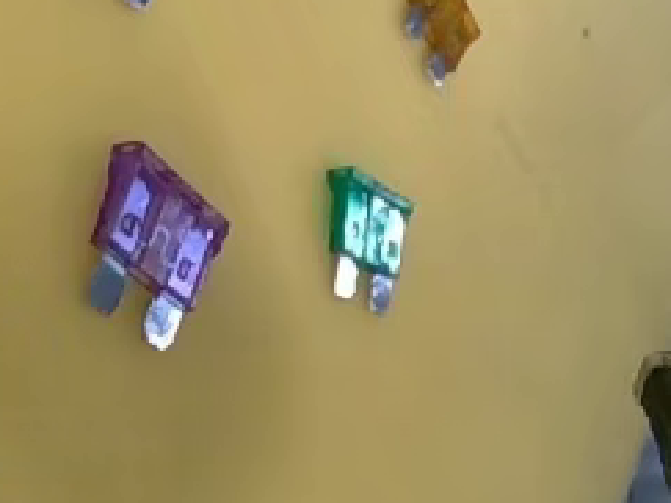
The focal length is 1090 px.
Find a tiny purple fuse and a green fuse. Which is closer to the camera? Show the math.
Tiny purple fuse: at (158, 230), depth: about 12.5 cm
Green fuse: at (365, 236), depth: about 16.2 cm
Depths: 12.5 < 16.2
Answer: tiny purple fuse
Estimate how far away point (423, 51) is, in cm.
19.1
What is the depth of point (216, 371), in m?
0.131
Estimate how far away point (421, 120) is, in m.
0.186
